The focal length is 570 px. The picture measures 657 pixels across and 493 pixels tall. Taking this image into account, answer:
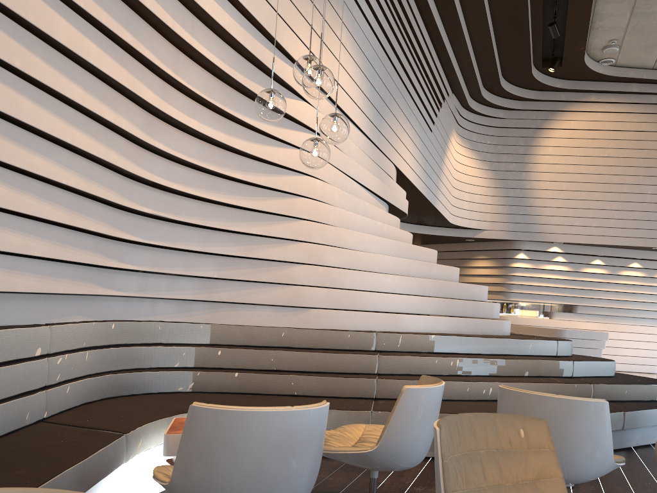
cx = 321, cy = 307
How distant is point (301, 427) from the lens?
2.05 metres

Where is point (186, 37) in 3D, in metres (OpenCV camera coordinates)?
(-0.75, -1.49, 3.12)

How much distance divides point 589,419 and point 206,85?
2.89 m

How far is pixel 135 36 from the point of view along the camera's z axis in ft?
9.31

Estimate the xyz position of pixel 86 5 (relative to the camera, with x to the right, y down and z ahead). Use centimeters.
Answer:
(-103, -133, 248)

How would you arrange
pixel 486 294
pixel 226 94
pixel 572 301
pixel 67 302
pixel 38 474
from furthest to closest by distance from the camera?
pixel 572 301, pixel 486 294, pixel 226 94, pixel 67 302, pixel 38 474

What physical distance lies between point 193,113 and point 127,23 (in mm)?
798

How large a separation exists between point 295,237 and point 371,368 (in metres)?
1.26

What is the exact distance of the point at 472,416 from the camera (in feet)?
6.99

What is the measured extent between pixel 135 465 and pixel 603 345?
35.9 feet

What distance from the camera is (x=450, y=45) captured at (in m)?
9.07

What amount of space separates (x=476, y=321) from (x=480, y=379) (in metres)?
0.95

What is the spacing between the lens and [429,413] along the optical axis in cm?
288

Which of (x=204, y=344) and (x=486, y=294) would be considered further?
(x=486, y=294)

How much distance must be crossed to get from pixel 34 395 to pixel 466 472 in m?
2.28

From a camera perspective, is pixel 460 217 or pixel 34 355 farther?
pixel 460 217

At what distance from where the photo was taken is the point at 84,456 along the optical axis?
2.56m

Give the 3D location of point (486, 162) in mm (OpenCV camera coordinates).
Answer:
(3450, -3061, 11895)

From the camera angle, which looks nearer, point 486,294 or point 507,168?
point 486,294

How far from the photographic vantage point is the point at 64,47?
8.09 ft

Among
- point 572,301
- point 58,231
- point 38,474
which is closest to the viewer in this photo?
point 38,474

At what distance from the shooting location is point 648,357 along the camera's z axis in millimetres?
13050

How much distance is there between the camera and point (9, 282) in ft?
8.65
